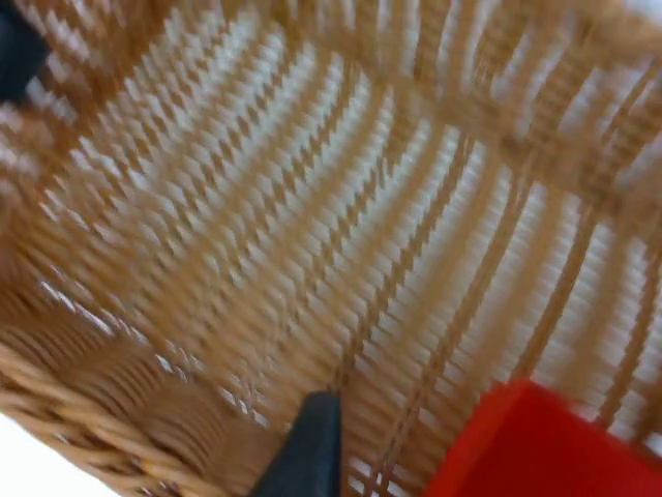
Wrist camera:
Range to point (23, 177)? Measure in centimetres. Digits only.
23.6

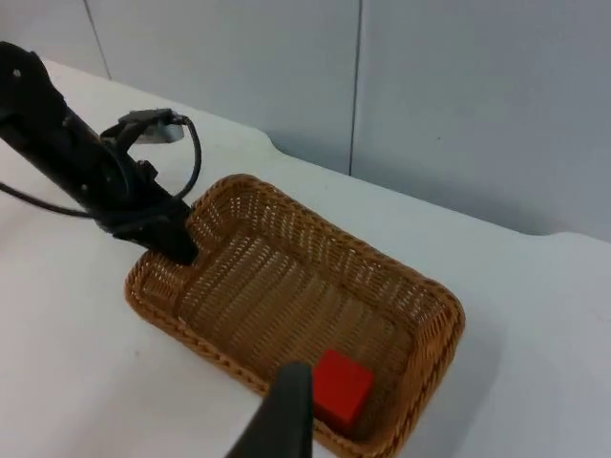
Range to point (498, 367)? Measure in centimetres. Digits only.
59.9

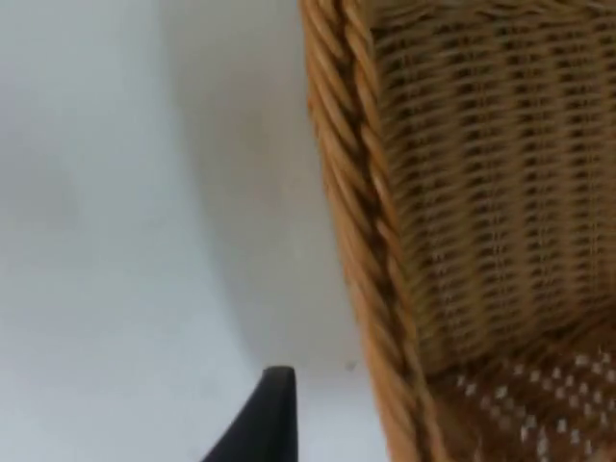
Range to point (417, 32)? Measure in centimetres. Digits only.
20.9

